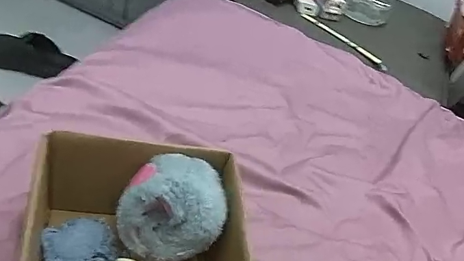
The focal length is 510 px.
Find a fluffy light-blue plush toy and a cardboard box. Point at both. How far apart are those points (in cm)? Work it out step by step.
Fluffy light-blue plush toy: pixel (173, 208), depth: about 36.5 cm
Cardboard box: pixel (82, 174), depth: about 42.1 cm
Gap in the image plane: about 7.7 cm
Depth gap = 42.1 - 36.5 = 5.6 cm
Total distance = sqrt(gap in the image plane^2 + depth gap^2) = sqrt(7.7^2 + 5.6^2) = 9.5 cm
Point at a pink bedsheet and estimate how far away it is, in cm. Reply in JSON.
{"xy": [363, 180], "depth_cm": 55.4}
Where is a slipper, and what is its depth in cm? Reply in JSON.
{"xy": [29, 53], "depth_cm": 128.7}
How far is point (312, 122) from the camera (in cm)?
60.9
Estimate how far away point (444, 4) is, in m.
1.03
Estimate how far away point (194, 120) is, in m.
0.57
